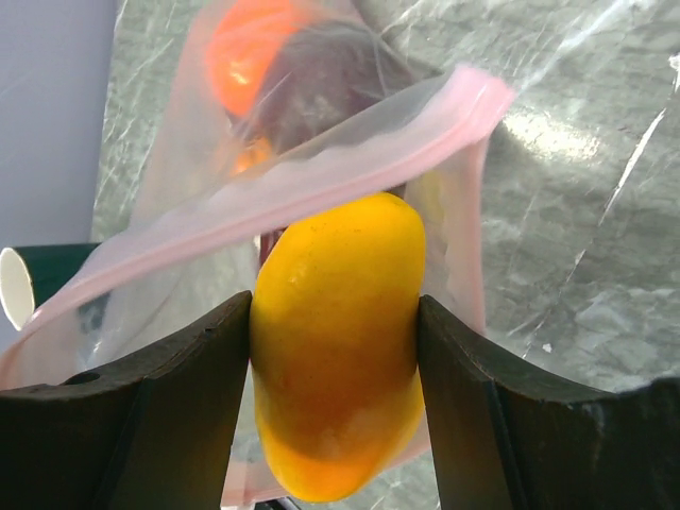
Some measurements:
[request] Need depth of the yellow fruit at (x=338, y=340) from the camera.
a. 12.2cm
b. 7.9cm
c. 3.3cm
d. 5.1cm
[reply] a
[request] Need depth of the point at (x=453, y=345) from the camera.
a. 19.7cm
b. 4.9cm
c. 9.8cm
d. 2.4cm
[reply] c
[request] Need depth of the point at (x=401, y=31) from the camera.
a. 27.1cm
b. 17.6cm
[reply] a
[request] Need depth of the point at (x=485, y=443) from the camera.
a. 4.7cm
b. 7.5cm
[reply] b
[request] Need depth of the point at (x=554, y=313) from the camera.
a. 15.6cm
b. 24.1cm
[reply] b
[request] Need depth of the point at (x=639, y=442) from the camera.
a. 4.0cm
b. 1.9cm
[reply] a
